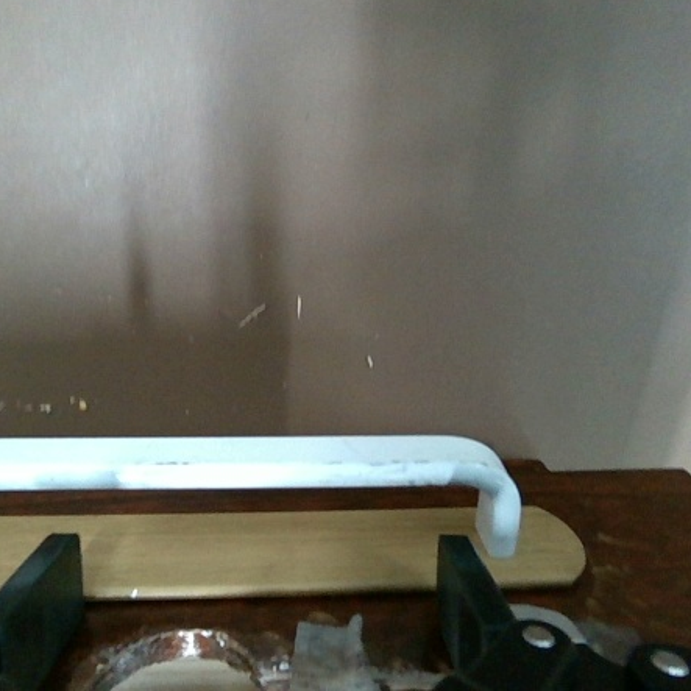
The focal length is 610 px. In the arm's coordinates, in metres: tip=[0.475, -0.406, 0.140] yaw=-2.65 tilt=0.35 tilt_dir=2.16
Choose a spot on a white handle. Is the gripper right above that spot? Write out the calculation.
White handle: at (184, 467)
Where the gripper would land: (266, 323)
Offset right in the picture ≈ -0.019 m
Offset up in the picture ≈ 0.025 m, ignoring height (the point only appears below the landing spot because of the viewpoint)
Picture right, in the arm's axes = (cos(yaw), sin(yaw)) = (cos(-2.65), sin(-2.65)) = (-0.882, -0.472)
Picture up, in the arm's axes = (-sin(yaw), cos(yaw)) = (0.472, -0.882)
Move = offset right × picture right + offset up × picture up = -0.019 × (-0.882, -0.472) + 0.025 × (0.472, -0.882) = (0.029, -0.013) m
Target = tip + move = (0.475, -0.406) + (0.029, -0.013) = (0.504, -0.419) m
Length of the move = √(0.029² + (-0.013)²) = 0.032 m
Lined up (within 0.02 m)? 0.032 ≥ 0.02, so no
